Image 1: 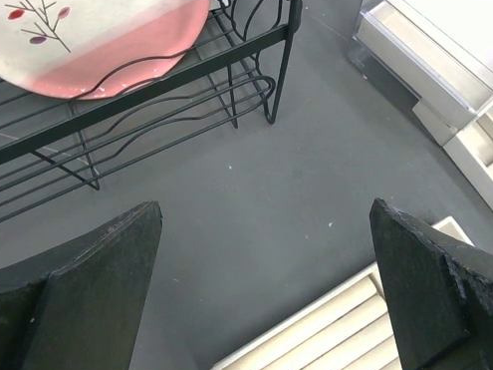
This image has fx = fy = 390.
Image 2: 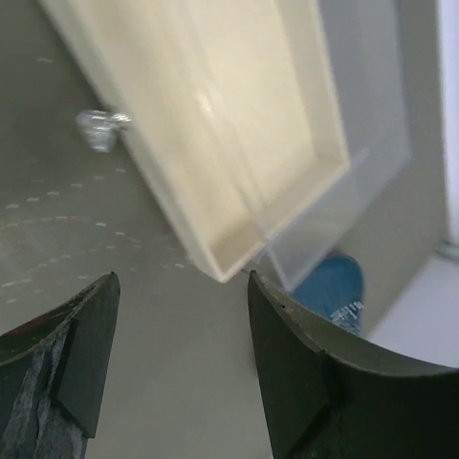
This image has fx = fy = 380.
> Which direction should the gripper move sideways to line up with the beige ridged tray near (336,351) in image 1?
Right.
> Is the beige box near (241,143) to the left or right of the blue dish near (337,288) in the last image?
Left.
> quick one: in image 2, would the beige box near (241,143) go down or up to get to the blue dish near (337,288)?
Down.
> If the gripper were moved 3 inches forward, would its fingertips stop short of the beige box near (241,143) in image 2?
Yep.
